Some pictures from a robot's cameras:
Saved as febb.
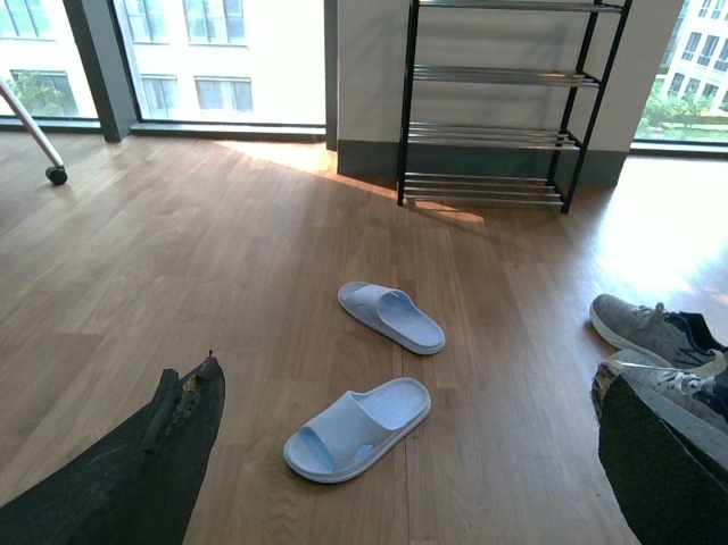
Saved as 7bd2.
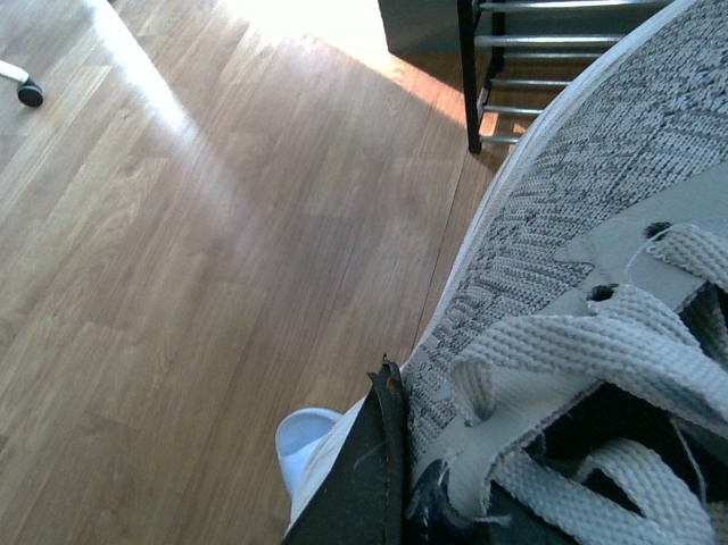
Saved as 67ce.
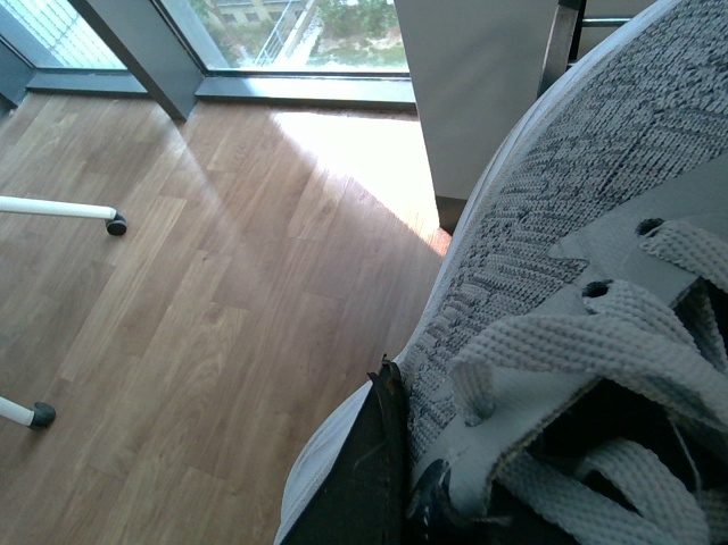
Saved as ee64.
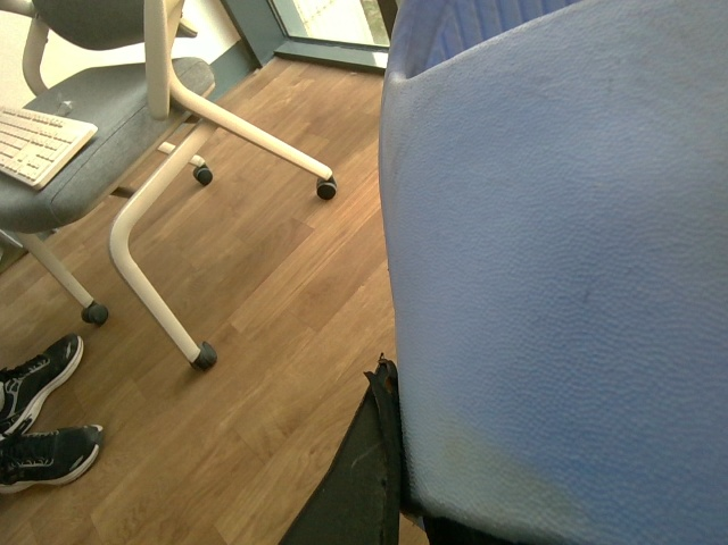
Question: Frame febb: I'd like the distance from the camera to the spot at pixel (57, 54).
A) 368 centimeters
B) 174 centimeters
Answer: B

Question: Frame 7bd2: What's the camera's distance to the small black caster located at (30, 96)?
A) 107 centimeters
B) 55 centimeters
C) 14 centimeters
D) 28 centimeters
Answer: A

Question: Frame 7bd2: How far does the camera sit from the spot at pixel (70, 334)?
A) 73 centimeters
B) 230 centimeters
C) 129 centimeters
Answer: A

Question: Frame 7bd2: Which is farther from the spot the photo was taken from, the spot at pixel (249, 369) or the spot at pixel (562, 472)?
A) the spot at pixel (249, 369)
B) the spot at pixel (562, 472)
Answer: A

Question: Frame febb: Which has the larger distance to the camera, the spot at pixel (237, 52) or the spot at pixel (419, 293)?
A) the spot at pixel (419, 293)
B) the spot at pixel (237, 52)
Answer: B

